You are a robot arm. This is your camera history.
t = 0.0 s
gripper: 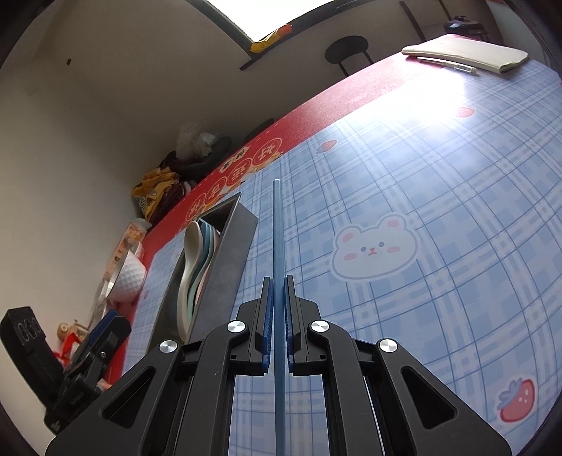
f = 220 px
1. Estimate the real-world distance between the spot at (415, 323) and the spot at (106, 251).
roughly 104.1 centimetres
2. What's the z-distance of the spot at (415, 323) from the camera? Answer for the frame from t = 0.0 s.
9.5 centimetres.
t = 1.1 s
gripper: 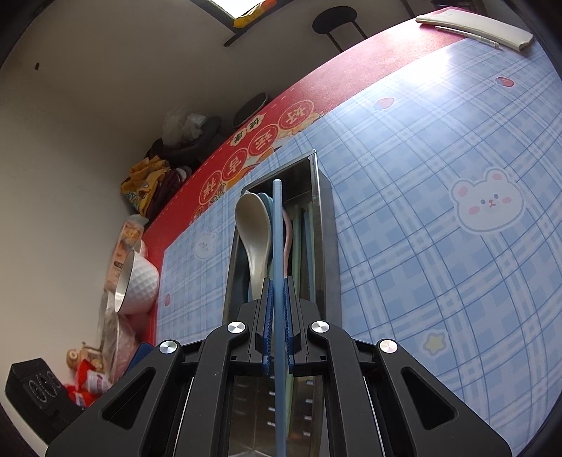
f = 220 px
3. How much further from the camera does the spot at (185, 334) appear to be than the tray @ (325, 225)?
Just about 11.0 centimetres.
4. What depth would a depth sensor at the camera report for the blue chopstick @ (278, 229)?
About 14.5 centimetres from the camera.
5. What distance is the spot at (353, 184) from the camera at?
I'd estimate 19.1 centimetres.
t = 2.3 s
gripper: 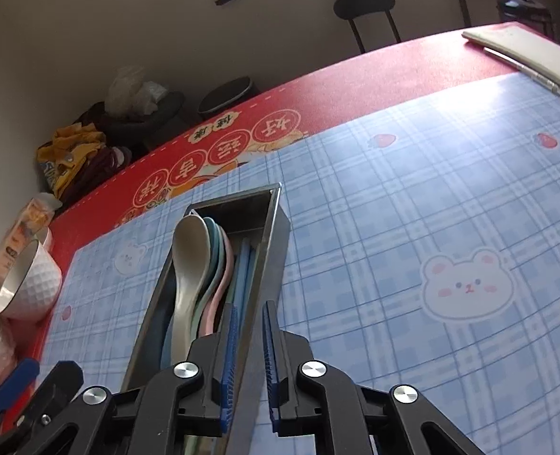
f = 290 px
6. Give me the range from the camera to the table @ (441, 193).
I'd say 20.9 centimetres.
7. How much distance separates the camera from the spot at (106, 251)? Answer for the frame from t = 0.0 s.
About 73.4 centimetres.
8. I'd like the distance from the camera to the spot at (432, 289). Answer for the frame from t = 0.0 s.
Close to 9.9 centimetres.
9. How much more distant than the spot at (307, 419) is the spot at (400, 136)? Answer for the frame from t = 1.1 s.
That's about 5.2 centimetres.
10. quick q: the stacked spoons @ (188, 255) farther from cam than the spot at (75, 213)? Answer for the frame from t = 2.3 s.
no
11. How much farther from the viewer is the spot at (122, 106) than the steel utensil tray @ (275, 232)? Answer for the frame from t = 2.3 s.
About 66.6 centimetres further away.
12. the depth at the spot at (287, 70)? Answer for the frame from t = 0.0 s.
It's 89.6 centimetres away.
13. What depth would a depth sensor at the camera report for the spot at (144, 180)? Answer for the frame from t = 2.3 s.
Its depth is about 46.6 centimetres.
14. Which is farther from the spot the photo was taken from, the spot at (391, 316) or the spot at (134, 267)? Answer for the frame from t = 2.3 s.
That would be the spot at (134, 267).
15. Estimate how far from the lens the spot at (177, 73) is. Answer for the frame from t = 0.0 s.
I'd estimate 86.4 centimetres.
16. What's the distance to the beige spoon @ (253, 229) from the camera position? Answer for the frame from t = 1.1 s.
Looks like 19.6 centimetres.
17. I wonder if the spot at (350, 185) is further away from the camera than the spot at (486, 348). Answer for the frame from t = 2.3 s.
yes
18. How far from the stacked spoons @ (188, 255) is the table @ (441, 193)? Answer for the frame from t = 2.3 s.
~20.8 centimetres
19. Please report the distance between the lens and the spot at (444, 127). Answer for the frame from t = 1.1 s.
Depth: 14.1 centimetres.
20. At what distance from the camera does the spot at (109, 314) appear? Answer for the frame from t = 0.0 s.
19.5 centimetres or so.
